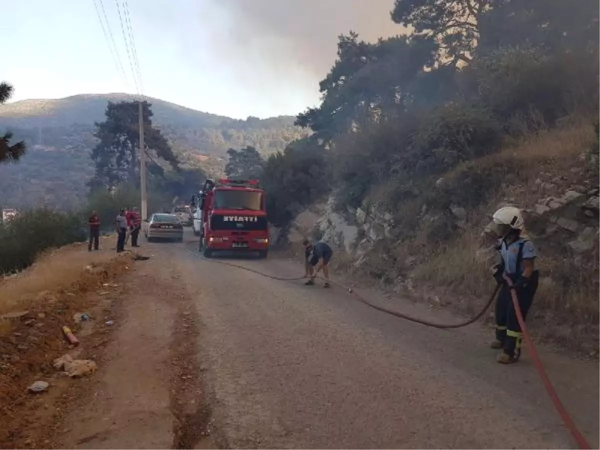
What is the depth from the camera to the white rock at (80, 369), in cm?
663.7
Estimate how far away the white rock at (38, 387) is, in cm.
605.5
